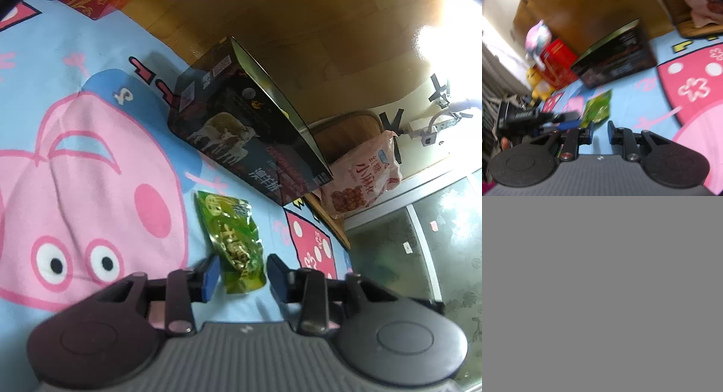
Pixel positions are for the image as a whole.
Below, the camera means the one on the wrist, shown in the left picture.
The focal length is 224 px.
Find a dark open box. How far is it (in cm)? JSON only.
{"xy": [250, 145], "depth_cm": 20.5}
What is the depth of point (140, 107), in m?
0.155
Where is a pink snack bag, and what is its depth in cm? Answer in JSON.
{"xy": [365, 178], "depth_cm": 43.2}
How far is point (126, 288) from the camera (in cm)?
7.7
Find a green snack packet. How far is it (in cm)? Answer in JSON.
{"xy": [234, 238], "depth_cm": 16.3}
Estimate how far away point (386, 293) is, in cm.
7.2
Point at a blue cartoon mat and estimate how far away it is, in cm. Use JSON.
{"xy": [75, 91], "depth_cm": 10.3}
